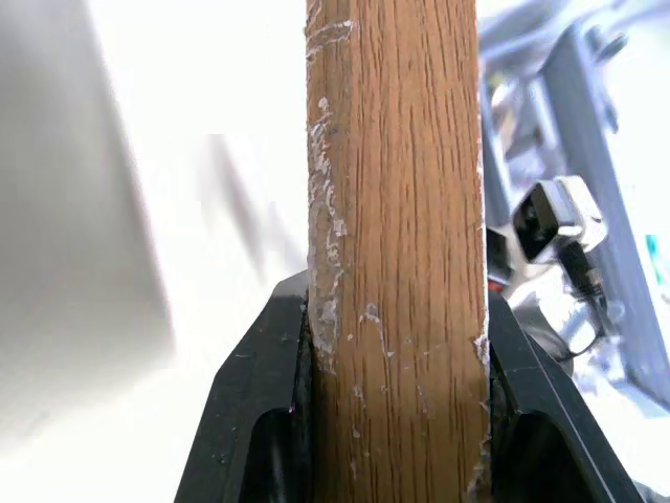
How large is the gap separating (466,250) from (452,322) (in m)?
0.011

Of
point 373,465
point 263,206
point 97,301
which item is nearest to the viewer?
point 373,465

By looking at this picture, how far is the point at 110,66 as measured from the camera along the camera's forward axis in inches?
5.62

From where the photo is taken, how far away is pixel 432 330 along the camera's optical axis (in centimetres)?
6.2

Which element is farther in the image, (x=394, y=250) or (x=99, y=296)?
(x=99, y=296)

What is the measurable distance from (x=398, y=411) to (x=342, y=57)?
5.7 centimetres

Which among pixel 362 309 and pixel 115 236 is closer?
pixel 362 309

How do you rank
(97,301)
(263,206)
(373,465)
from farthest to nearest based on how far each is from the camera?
(263,206)
(97,301)
(373,465)

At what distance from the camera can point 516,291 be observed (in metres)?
0.280

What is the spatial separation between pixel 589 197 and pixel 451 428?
9.21 inches

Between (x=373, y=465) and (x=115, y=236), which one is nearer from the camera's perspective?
(x=373, y=465)

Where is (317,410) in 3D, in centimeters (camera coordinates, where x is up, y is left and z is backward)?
(-2.5, 0.3, -6.5)

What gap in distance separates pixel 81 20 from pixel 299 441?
0.486 ft

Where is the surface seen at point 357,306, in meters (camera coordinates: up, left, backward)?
(-0.008, -0.003, -0.063)

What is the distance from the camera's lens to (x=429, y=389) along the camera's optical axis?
6.2 centimetres

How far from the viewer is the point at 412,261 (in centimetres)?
6.3

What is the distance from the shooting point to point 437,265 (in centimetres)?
6.3

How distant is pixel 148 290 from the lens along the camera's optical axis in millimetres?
145

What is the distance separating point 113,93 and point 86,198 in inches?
1.64

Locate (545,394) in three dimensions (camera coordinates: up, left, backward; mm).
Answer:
(-20, -30, -58)

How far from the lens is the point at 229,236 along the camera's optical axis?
0.210 m

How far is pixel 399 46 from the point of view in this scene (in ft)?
0.222
